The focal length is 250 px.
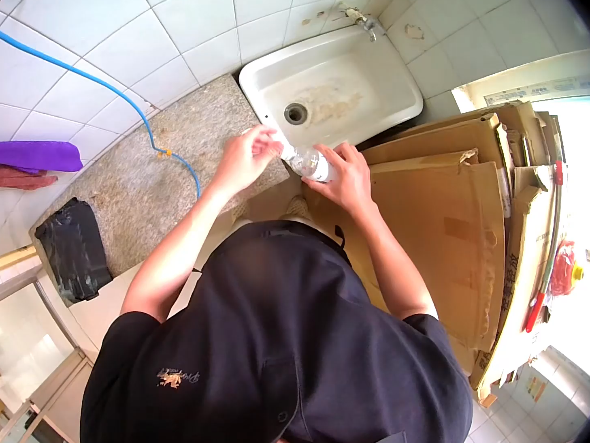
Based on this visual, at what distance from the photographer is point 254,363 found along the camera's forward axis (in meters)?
0.201

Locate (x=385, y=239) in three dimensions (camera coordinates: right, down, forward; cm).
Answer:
(17.7, 3.3, 45.7)

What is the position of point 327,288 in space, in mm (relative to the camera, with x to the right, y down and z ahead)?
(45, 88, 322)

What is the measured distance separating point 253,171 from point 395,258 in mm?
302

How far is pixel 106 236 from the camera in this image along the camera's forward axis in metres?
0.688

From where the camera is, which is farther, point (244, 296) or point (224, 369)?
point (244, 296)

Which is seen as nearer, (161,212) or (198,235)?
(198,235)

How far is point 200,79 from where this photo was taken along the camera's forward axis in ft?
2.024

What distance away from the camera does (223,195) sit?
0.397 meters

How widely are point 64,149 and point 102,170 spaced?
26.9 cm

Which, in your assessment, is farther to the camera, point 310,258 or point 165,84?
point 165,84

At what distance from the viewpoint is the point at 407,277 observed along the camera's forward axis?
42.5 centimetres

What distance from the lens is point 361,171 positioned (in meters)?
0.455

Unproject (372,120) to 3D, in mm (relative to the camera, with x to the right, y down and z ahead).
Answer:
(335, -421, 945)

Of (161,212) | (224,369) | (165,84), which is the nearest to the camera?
(224,369)

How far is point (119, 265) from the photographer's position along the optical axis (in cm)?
71.4

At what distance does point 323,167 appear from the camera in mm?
463

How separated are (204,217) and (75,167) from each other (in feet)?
1.431

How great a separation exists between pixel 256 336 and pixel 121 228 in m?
0.720

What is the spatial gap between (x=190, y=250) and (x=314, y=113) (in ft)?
2.462

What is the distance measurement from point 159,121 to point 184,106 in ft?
0.305

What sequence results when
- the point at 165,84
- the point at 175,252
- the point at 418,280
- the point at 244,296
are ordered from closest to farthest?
the point at 244,296 → the point at 175,252 → the point at 418,280 → the point at 165,84

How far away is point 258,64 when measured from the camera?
26.08 inches
